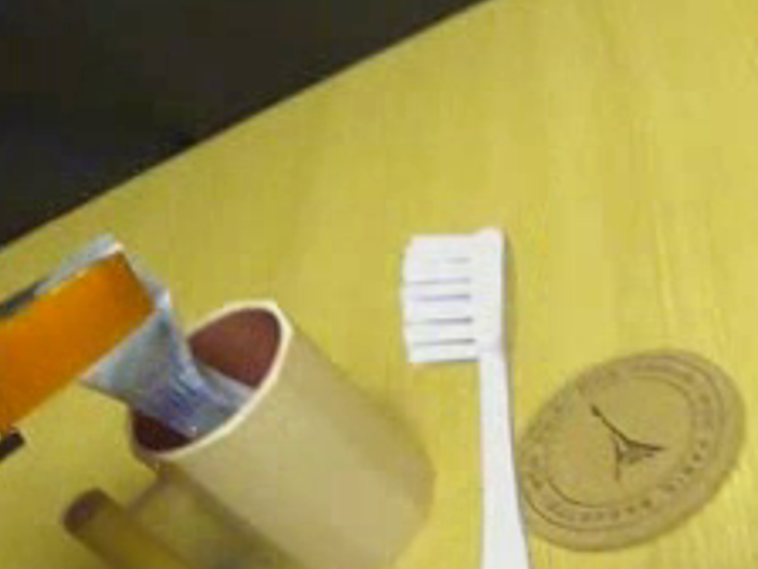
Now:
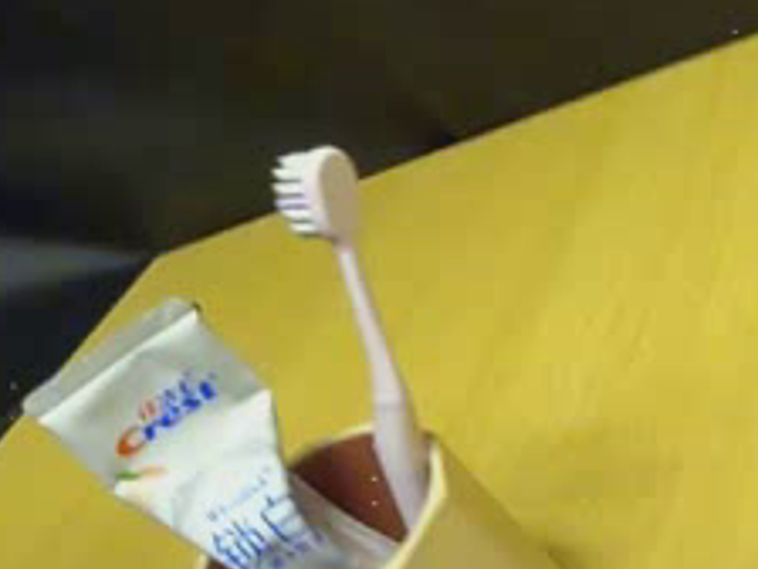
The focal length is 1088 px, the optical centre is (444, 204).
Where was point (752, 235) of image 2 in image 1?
[459, 175]
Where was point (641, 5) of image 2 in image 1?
[340, 13]
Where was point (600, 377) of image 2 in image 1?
[367, 291]
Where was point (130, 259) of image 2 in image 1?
out of view
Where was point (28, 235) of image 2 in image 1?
out of view
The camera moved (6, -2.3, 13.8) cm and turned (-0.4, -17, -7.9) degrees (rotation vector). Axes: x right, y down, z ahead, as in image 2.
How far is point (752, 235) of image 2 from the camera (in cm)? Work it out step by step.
Same point in image 1: (459, 175)
Lens distortion: too large to triangulate
Depth ≈ 44.1 cm
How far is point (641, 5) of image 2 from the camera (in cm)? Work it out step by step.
Same point in image 1: (340, 13)
Lens distortion: too large to triangulate
Depth ≈ 59.4 cm
